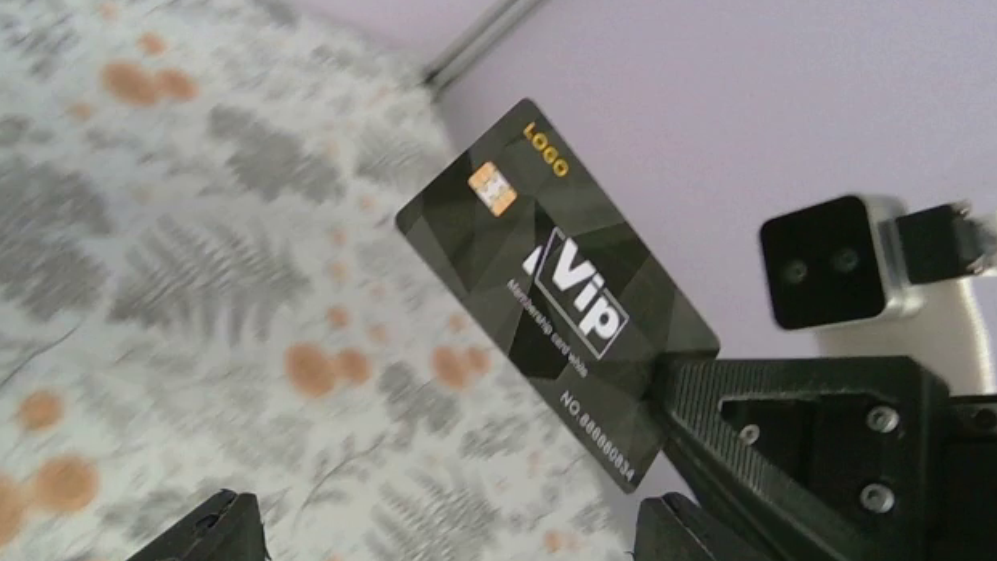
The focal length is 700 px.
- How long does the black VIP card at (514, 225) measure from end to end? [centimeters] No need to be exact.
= 7
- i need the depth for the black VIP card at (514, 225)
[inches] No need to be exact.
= 6
